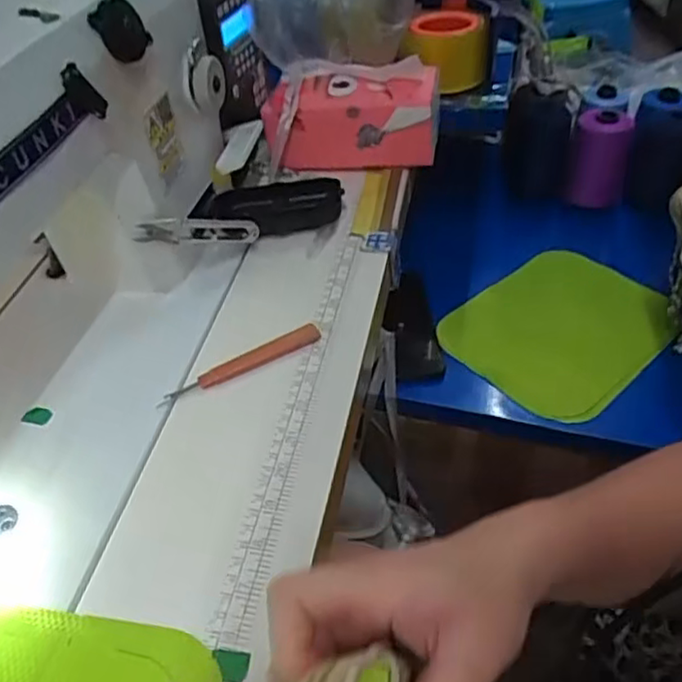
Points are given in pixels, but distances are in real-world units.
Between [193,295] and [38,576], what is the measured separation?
0.261 m

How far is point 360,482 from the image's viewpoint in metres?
0.633

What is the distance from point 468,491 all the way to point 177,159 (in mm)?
451

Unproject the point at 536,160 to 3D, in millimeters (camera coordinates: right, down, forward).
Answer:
(295, -273, 987)

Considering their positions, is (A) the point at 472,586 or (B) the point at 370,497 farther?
(B) the point at 370,497

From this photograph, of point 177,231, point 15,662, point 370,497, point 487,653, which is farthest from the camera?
point 370,497

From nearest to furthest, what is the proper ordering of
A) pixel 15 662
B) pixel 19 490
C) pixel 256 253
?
pixel 15 662, pixel 19 490, pixel 256 253

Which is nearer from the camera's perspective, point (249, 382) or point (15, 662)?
point (15, 662)

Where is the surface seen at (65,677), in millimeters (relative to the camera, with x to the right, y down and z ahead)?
(-137, 167, 323)

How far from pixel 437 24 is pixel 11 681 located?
0.676m

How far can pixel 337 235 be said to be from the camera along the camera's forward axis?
56.0 centimetres

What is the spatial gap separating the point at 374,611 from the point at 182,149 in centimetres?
40.0

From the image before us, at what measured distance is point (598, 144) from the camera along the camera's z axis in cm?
104.4

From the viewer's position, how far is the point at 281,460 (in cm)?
40.6

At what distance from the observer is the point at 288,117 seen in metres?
0.609

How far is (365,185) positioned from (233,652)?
460 millimetres

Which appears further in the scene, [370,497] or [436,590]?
[370,497]

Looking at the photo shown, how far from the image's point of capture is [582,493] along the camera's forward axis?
0.346 meters

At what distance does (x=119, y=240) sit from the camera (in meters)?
0.490

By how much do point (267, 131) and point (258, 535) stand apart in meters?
0.414

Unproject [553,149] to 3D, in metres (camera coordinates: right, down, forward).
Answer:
(0.318, -0.287, 0.978)

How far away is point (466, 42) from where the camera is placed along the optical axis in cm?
73.1

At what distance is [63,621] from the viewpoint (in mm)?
341
